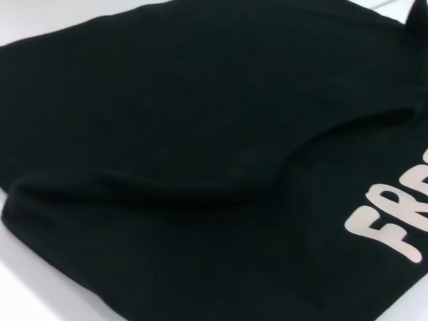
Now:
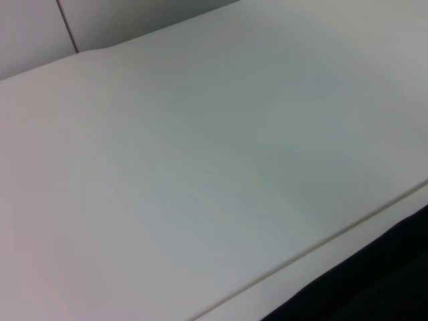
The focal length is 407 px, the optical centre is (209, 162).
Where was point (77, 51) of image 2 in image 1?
out of view
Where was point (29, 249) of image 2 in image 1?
out of view
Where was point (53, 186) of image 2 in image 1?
out of view
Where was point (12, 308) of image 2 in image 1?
out of view
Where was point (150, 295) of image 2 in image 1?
out of view
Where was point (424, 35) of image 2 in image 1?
out of view
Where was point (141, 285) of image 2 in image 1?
out of view
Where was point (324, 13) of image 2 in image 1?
out of view
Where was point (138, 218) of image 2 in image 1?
out of view
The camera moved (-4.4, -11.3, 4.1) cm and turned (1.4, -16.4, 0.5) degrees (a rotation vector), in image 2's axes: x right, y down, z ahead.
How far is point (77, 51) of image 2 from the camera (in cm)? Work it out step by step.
Match in image 1: out of view, so can't triangulate
Estimated depth ≈ 73.8 cm
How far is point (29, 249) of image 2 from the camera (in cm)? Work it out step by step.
Match in image 1: out of view, so can't triangulate
Estimated depth ≈ 38.9 cm
